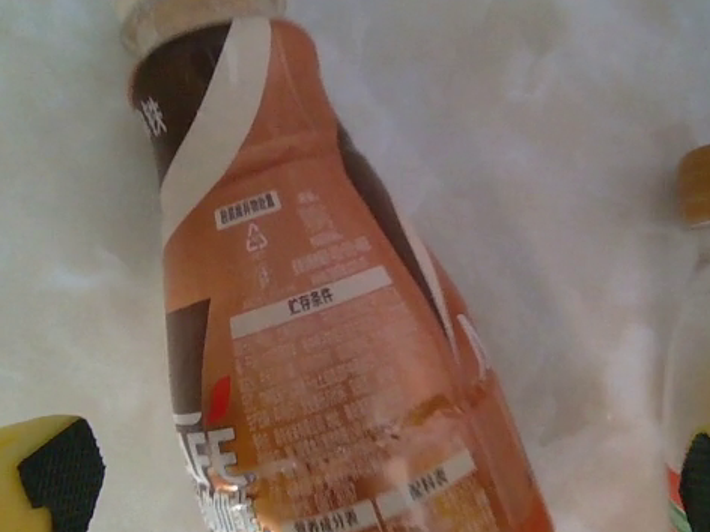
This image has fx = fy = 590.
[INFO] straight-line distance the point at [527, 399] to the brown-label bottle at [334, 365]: 3.1 inches
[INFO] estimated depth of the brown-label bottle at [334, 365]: 3.5 inches
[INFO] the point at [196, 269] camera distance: 3.8 inches
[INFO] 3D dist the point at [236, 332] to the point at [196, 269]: 0.5 inches
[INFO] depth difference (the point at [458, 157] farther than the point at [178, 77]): 1.7 inches
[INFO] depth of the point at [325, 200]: 3.8 inches
